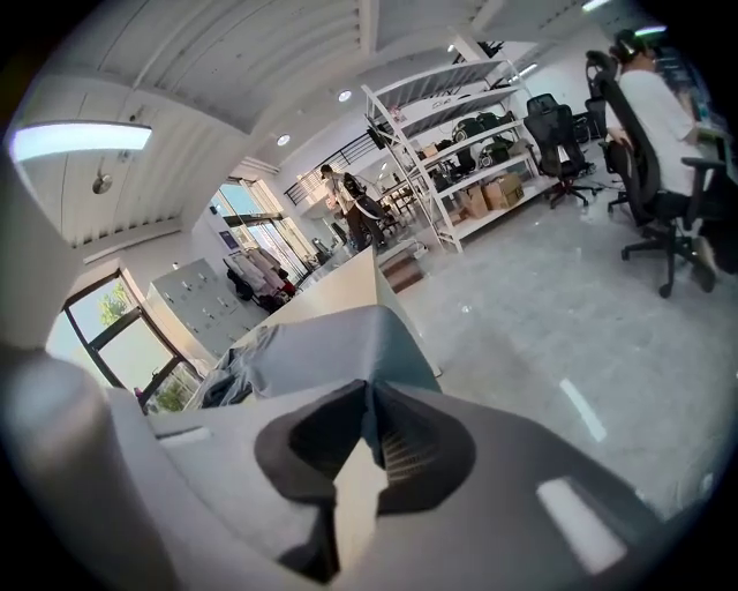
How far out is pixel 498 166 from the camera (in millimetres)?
1369

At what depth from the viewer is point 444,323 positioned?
3.844 feet

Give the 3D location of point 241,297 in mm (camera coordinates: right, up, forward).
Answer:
(-2258, -18, 2631)

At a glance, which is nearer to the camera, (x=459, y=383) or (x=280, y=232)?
(x=459, y=383)

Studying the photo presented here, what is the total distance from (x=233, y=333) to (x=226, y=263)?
56.98 inches

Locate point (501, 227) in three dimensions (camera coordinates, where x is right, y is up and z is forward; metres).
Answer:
(1.507, 0.790, 1.662)

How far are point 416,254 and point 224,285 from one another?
2.780 metres

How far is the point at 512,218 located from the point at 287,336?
252.1 centimetres

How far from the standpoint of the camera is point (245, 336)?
787 mm

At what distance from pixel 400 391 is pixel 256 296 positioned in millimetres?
3499

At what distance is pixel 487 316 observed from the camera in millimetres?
994

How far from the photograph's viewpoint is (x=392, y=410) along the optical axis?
0.084 m

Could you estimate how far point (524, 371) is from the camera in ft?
2.037

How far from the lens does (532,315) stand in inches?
30.97

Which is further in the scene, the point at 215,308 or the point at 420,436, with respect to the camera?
the point at 215,308

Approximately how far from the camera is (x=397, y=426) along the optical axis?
0.269 feet

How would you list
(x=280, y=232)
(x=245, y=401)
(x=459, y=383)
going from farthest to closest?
1. (x=280, y=232)
2. (x=459, y=383)
3. (x=245, y=401)

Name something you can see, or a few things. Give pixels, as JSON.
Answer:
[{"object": "grey cloth", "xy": [334, 346]}]
